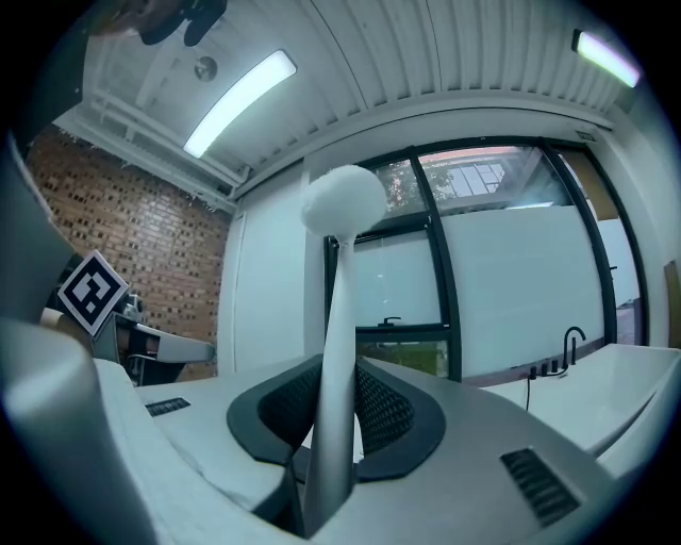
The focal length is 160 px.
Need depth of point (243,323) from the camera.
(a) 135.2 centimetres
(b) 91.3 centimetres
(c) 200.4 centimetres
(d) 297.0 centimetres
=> c
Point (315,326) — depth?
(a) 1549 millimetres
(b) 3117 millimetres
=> a
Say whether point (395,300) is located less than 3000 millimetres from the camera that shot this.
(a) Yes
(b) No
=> a
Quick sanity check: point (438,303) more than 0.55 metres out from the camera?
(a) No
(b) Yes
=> b
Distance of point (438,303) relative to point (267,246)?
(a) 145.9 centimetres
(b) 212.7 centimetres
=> b
